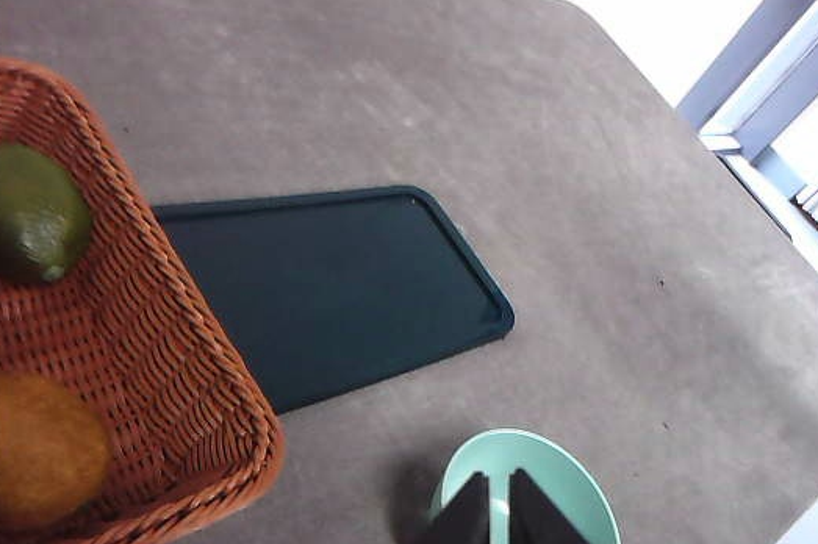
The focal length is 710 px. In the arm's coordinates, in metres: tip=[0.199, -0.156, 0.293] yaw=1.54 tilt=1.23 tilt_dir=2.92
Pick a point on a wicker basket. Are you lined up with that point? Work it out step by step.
Wicker basket: at (125, 332)
Spot straight below the gripper: below the picture
Gap right in the picture: about -0.106 m
Gap up in the picture: about 0.204 m
Picture right, in the arm's axes = (cos(yaw), sin(yaw)) = (cos(1.54), sin(1.54)) = (0.031, 1.000)
Picture up, in the arm's axes = (-sin(yaw), cos(yaw)) = (-1.000, 0.031)
Move = gap right * picture right + gap up * picture up = -0.106 * (0.031, 1.000) + 0.204 * (-1.000, 0.031) = (-0.207, -0.100) m
New position = tip + move = (0.199, -0.156) + (-0.207, -0.100) = (-0.008, -0.256) m
Length of the move = sqrt((-0.207)^2 + (-0.100)^2) = 0.230 m
Lined up (within 0.02 m)? 0.230 >= 0.02, so no
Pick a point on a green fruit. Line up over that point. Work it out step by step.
Green fruit: at (39, 214)
Spot straight below the gripper: below the picture
Gap right in the picture: about -0.160 m
Gap up in the picture: about 0.226 m
Picture right, in the arm's axes = (cos(yaw), sin(yaw)) = (cos(1.54), sin(1.54)) = (0.031, 1.000)
Picture up, in the arm's axes = (-sin(yaw), cos(yaw)) = (-1.000, 0.031)
Move = gap right * picture right + gap up * picture up = -0.160 * (0.031, 1.000) + 0.226 * (-1.000, 0.031) = (-0.231, -0.153) m
New position = tip + move = (0.199, -0.156) + (-0.231, -0.153) = (-0.032, -0.309) m
Length of the move = sqrt((-0.231)^2 + (-0.153)^2) = 0.277 m
Already lined up (within 0.02 m)? 0.277 >= 0.02, so no
